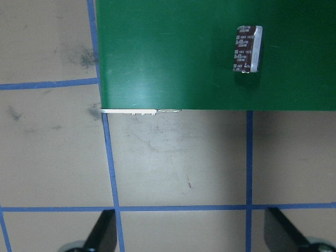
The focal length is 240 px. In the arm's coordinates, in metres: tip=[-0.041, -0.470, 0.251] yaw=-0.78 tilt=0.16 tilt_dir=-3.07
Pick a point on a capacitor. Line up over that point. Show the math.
Capacitor: pixel (246, 48)
Spot straight below the gripper: (192, 127)
Gap right in the picture ≈ 0.066 m
Gap up in the picture ≈ 0.118 m
Picture right, in the arm's axes = (cos(yaw), sin(yaw)) = (cos(-0.78), sin(-0.78)) = (0.711, -0.703)
Picture up, in the arm's axes = (-sin(yaw), cos(yaw)) = (0.703, 0.711)
Move = gap right × picture right + gap up × picture up = 0.066 × (0.711, -0.703) + 0.118 × (0.703, 0.711) = (0.130, 0.037) m
New position = tip + move = (-0.041, -0.470) + (0.130, 0.037) = (0.089, -0.433) m
Distance to move = √(0.130² + 0.037²) = 0.135 m
Lined up before the move (within 0.02 m)? 0.135 ≥ 0.02, so no
